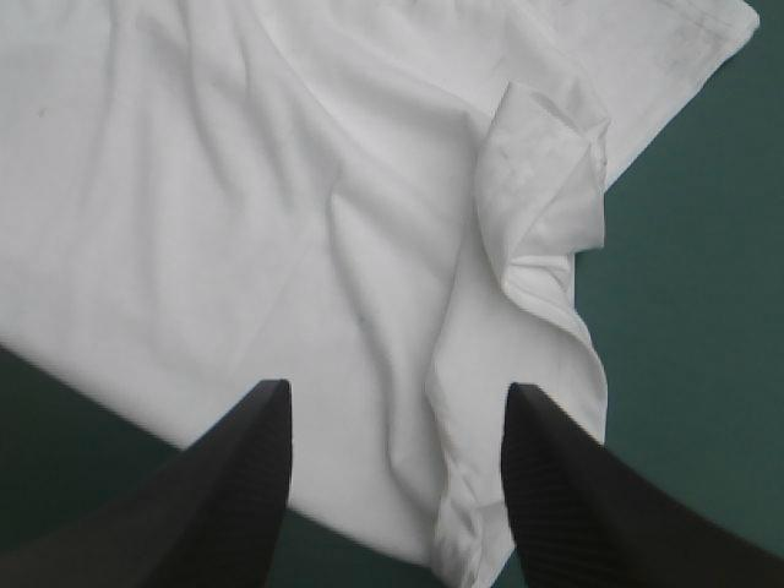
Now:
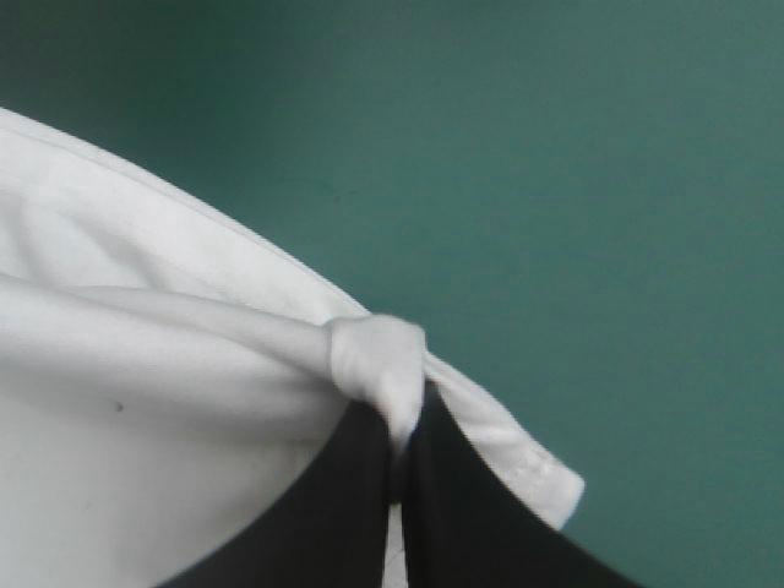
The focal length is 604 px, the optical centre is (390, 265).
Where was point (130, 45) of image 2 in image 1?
out of view
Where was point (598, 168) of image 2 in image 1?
out of view
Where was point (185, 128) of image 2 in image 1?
out of view
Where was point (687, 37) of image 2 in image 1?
out of view
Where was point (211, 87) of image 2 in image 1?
out of view
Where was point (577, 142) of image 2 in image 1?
out of view
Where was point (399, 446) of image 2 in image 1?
on the gripper
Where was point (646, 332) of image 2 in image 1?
out of view
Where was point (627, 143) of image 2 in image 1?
out of view
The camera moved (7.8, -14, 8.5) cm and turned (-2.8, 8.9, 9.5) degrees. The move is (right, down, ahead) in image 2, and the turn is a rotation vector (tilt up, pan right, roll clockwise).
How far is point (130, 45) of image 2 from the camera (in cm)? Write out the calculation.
Same point in image 1: out of view, so can't triangulate
Depth by eye: about 24.0 cm
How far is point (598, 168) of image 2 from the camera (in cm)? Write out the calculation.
Same point in image 1: out of view, so can't triangulate
Depth by eye: about 24.0 cm
